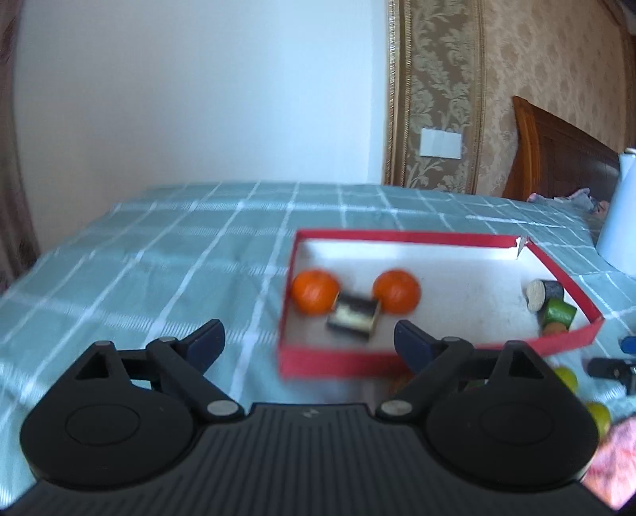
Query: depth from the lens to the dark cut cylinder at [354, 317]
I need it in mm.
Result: Roughly 213 millimetres from the viewpoint.
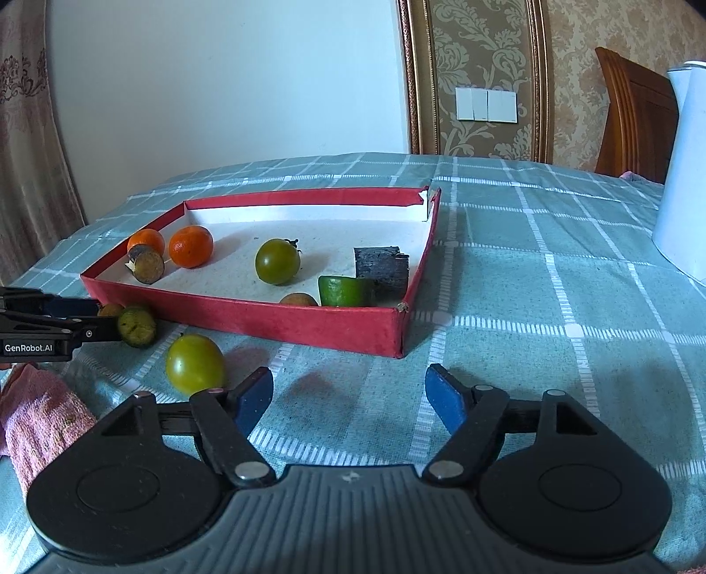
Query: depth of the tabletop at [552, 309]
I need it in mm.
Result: Roughly 198 millimetres from the viewpoint.
